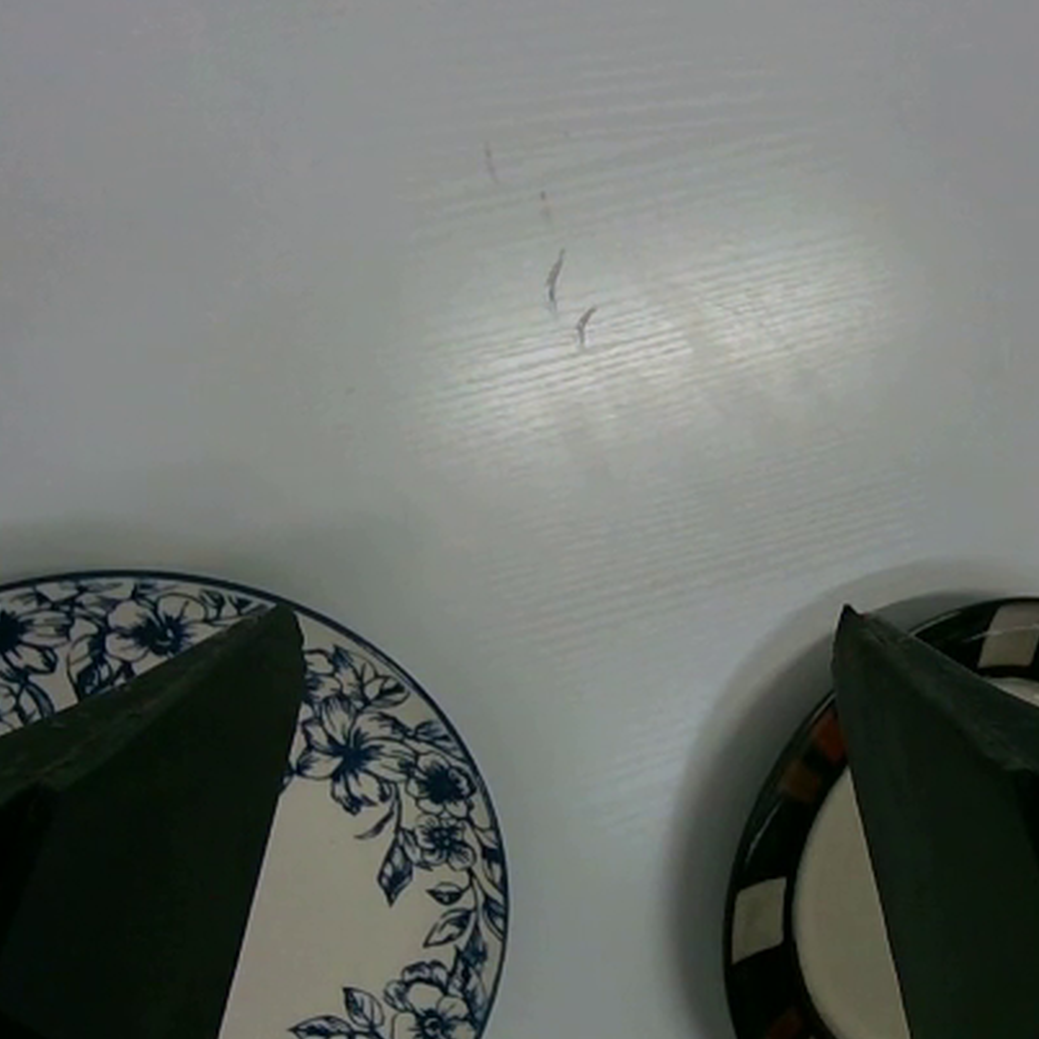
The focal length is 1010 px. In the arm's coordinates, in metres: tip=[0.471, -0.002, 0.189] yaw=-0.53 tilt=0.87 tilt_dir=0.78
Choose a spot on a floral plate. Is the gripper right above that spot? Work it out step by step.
Floral plate: at (362, 996)
Going straight down, the gripper lands at: (423, 551)
Gap right in the image ≈ -0.021 m
Gap up in the image ≈ -0.140 m
Image right, in the arm's axes = (cos(yaw), sin(yaw)) = (cos(-0.53), sin(-0.53)) = (0.863, -0.506)
Image up, in the arm's axes = (-sin(yaw), cos(yaw)) = (0.506, 0.863)
Move = gap right · image right + gap up · image up = -0.021 · (0.863, -0.506) + (-0.140) · (0.506, 0.863) = (-0.089, -0.110) m
Goal = tip + move = (0.471, -0.002) + (-0.089, -0.110) = (0.382, -0.112) m
Length of the move = √((-0.089)² + (-0.110)²) = 0.141 m
Lined up (within 0.02 m)? 0.141 ≥ 0.02, so no
